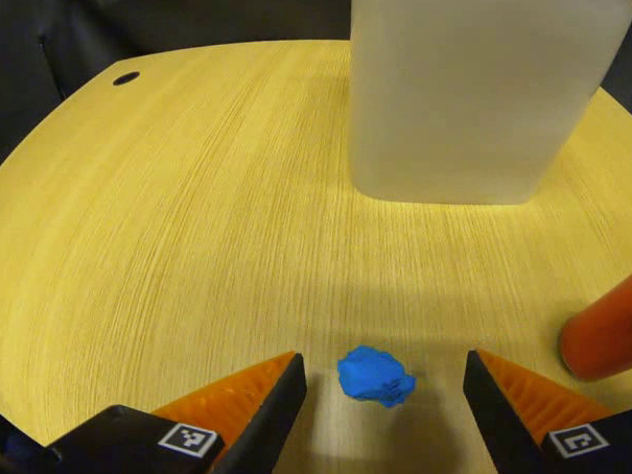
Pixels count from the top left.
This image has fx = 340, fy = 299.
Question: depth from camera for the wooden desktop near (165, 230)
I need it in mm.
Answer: roughly 240mm

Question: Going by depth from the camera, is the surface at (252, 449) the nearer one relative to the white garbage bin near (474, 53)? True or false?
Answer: true

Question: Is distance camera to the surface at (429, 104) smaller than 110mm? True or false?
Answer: false

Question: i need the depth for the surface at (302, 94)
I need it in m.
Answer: roughly 0.356m

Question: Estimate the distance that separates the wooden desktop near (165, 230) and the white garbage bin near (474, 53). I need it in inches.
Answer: roughly 9.6in

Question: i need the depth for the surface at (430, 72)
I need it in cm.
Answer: roughly 15.4cm

